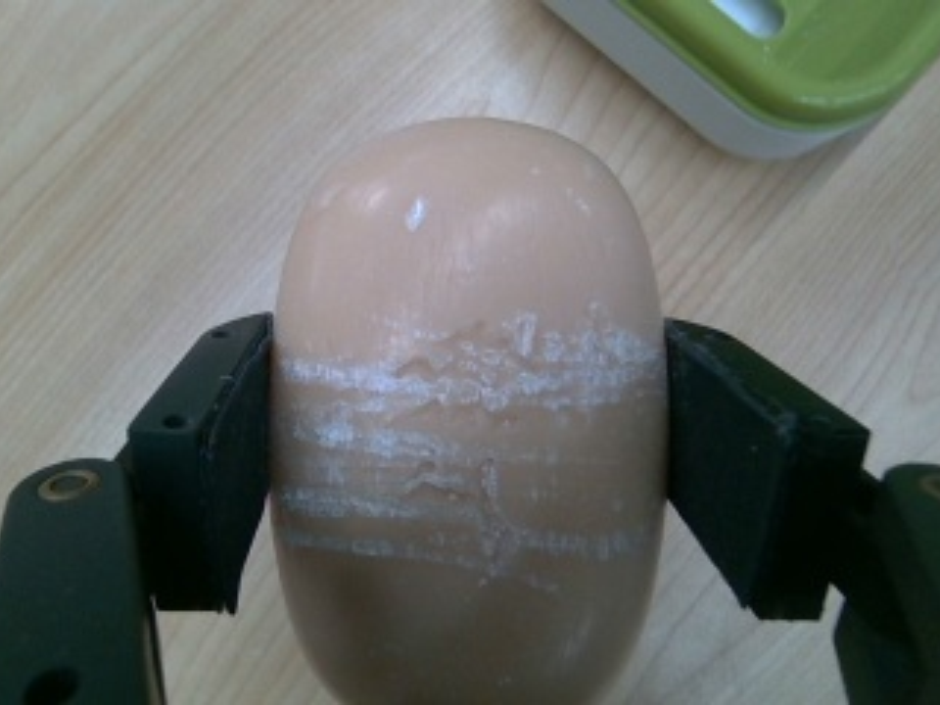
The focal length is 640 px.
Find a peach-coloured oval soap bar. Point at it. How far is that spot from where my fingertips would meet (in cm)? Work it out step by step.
Where the fingertips would meet: at (453, 364), depth: about 11.2 cm
Peach-coloured oval soap bar: at (468, 406), depth: about 7.4 cm
Forward = object depth - fingertip depth = 7.4 - 11.2 = -3.8 cm
Right of the fingertips: about -0.2 cm
Down from the fingertips: about 0.4 cm
Straight-line distance = sqrt(forward^2 + right^2 + down^2) = sqrt((-3.8)^2 + (-0.2)^2 + 0.4^2) = 3.8 cm
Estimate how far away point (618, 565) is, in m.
0.078
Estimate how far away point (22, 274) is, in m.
0.176
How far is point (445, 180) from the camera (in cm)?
8.0
